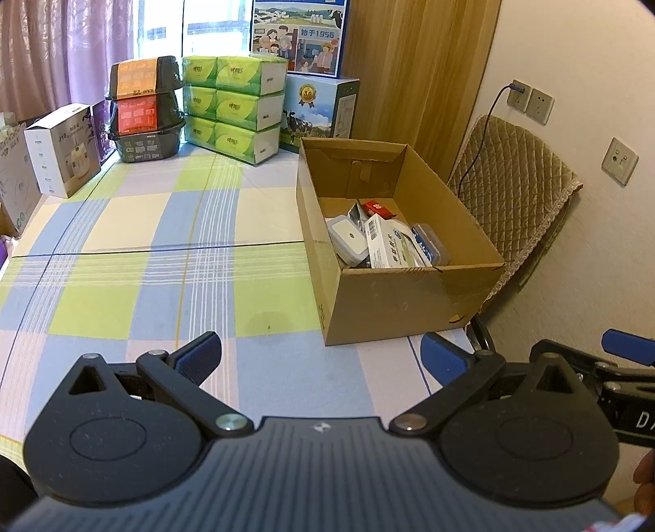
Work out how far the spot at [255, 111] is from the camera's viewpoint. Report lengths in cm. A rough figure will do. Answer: 58
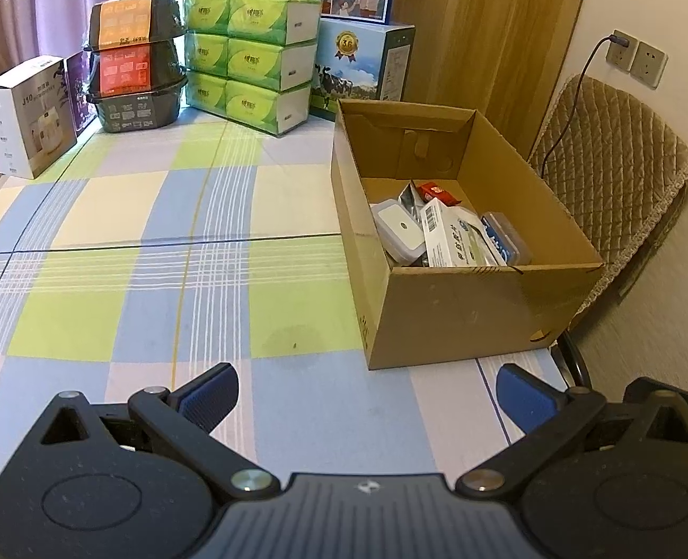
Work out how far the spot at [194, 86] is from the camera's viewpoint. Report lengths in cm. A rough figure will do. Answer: 69
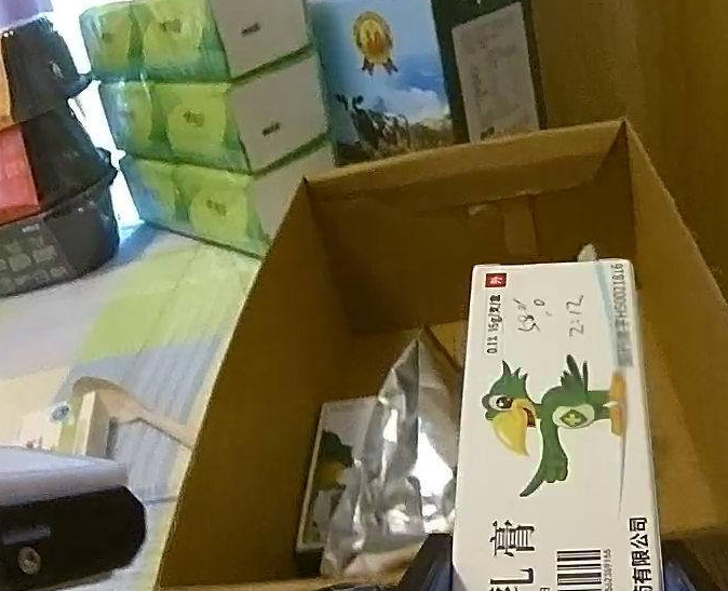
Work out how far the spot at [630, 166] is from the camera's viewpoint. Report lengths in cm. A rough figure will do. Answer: 48
